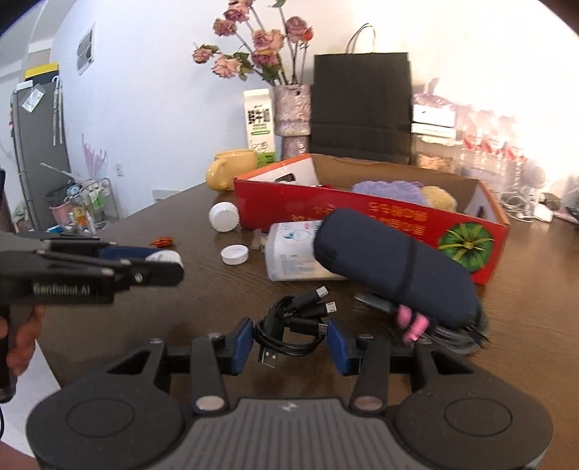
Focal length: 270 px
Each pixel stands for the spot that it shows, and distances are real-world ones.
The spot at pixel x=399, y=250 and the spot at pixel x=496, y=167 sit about 592 mm from each other.
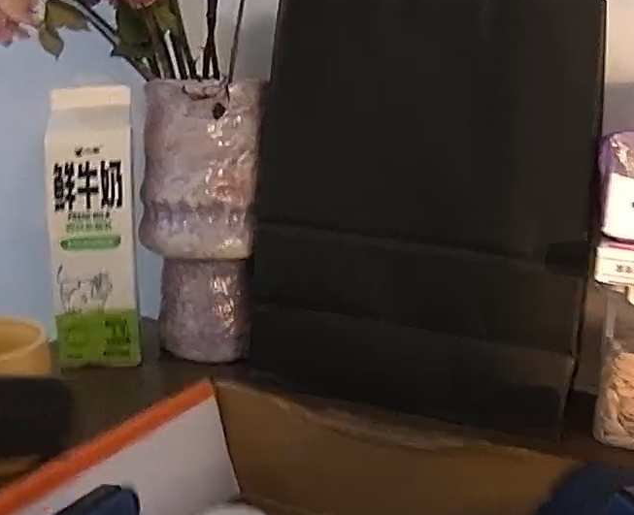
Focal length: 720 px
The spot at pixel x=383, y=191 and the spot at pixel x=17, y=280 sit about 554 mm from each other.
